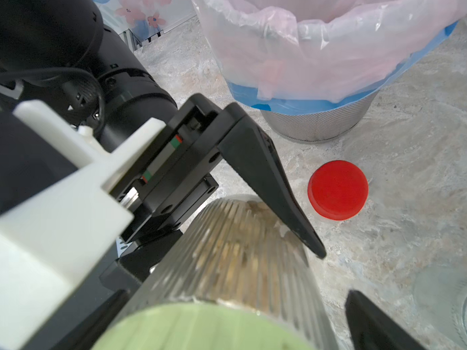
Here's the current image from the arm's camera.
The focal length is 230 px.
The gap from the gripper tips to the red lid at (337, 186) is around 0.22 m.
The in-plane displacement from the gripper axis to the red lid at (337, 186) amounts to 0.12 m to the right and 0.05 m down.
